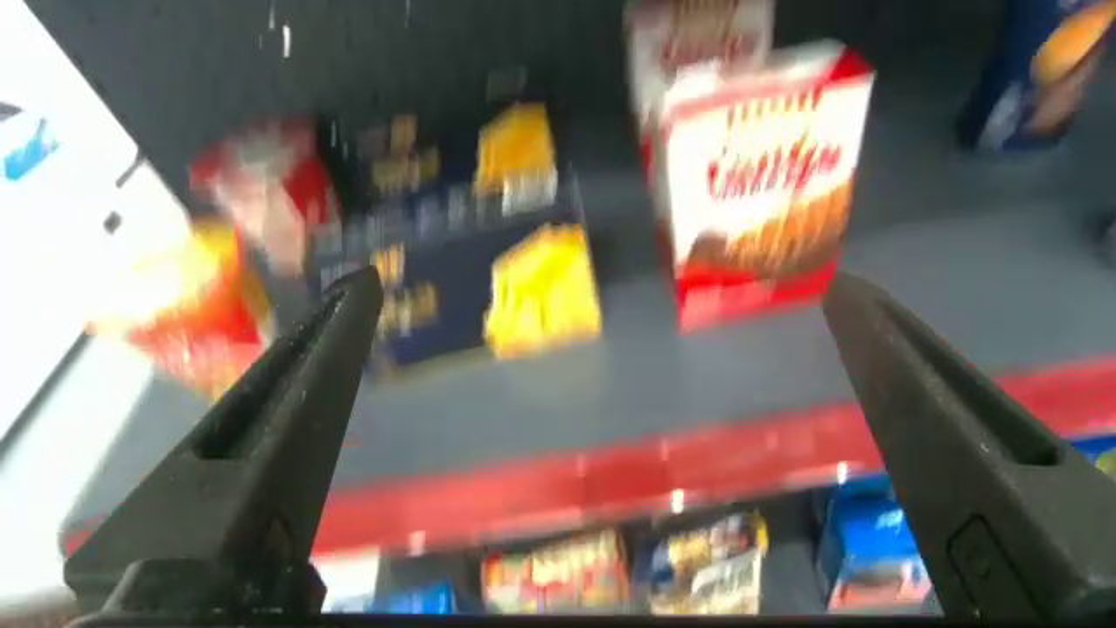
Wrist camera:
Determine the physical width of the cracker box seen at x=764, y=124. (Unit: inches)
4 inches, roughly.

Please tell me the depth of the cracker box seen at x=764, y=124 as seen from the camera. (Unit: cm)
Roughly 28 centimetres.

